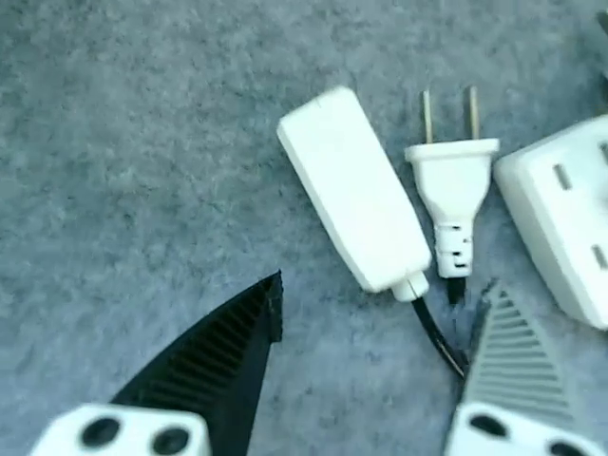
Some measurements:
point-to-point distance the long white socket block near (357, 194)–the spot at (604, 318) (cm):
6.7
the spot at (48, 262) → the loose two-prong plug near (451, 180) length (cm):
12.9
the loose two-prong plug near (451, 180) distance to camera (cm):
11.7
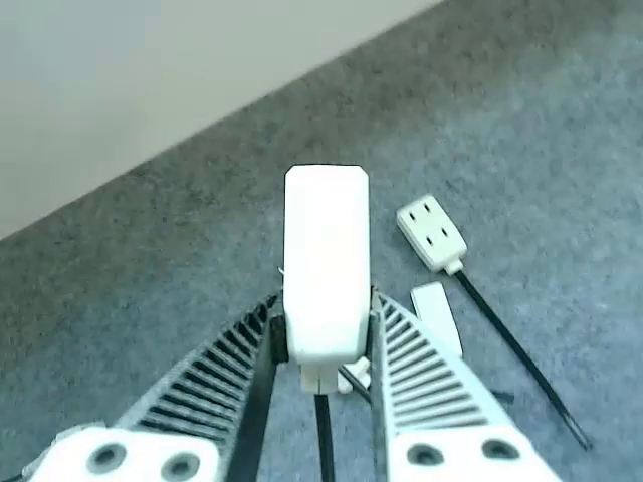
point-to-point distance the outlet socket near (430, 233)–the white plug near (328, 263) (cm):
20.9
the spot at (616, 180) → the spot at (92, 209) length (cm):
41.6
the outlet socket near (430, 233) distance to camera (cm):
31.1
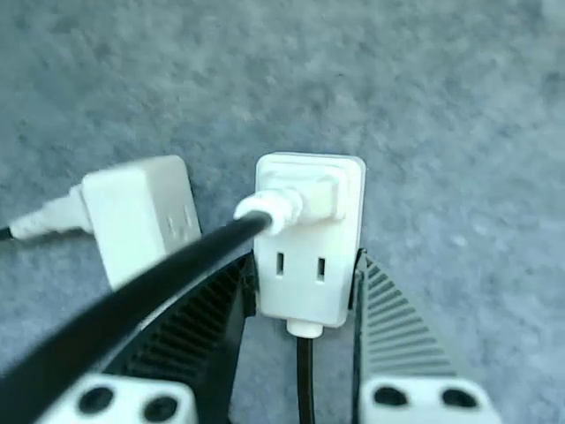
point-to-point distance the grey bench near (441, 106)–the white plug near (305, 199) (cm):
5.0
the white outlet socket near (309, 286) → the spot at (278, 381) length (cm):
4.4
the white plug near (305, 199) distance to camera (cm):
10.4
